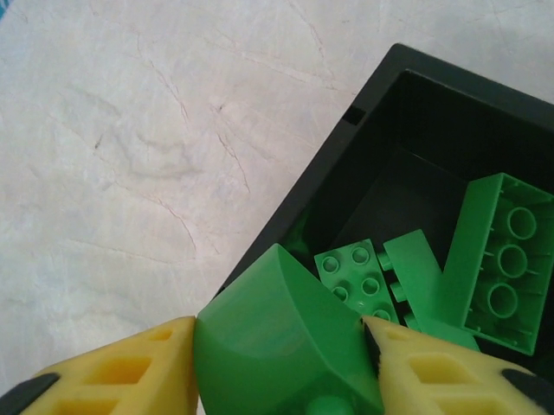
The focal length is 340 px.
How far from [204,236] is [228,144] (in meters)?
0.067

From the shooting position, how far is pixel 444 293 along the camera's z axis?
13.9cm

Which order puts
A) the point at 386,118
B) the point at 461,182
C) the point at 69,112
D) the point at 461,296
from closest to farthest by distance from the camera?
the point at 461,296 → the point at 386,118 → the point at 461,182 → the point at 69,112

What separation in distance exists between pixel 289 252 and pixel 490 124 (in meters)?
0.093

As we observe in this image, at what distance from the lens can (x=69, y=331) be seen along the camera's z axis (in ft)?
0.832

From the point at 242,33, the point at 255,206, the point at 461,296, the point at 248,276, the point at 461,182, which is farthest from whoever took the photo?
the point at 242,33

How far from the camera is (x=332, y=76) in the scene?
22.9 cm

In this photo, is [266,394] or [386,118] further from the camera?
[386,118]

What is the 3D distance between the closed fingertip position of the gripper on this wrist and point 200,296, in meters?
0.144

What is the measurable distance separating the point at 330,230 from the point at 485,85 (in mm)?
95

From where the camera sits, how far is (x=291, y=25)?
24.8 centimetres

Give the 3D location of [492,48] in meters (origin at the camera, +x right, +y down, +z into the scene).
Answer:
(0.131, -0.095, 0.200)

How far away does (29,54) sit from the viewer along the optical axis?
34.1 cm

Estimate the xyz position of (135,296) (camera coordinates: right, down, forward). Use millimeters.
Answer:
(-98, 63, 242)

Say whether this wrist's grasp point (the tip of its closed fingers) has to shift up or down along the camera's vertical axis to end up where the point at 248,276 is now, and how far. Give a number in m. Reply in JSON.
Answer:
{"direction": "up", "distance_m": 0.018}

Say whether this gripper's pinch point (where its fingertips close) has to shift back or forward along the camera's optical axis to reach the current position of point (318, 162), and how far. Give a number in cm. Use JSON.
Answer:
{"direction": "forward", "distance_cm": 4.4}

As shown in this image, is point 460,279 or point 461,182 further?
point 461,182

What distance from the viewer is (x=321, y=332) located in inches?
2.80

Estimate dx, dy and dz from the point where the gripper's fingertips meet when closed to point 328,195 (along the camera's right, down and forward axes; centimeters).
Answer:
(2.3, -4.1, 5.6)

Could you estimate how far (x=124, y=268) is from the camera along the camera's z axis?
0.820 feet

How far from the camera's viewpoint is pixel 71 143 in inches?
11.60

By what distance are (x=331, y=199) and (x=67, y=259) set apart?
226 millimetres

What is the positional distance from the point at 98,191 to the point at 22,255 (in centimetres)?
9.0

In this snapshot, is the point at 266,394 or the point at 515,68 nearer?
the point at 266,394

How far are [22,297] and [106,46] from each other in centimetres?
23.0

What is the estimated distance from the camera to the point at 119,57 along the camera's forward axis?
11.76 inches

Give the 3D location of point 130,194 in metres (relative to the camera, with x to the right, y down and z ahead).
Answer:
(-0.110, -0.011, 0.262)
